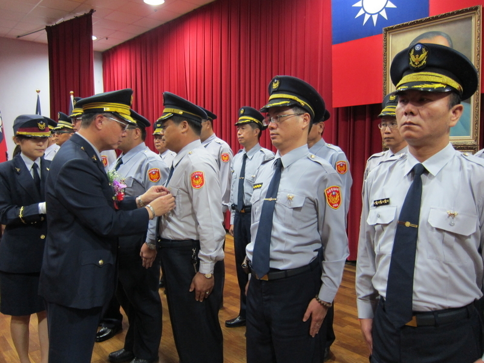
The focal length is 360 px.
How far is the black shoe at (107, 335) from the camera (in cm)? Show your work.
Edge pixels: (97, 332), (122, 331)
Real size across the view ≈ 19.1 cm
Size in pixels = √((122 − 97)² + (332 − 331)²) = 25 px
Distance from the camera = focal length × real size / size in pixels = 360 × 19.1 / 25 = 275.0 cm
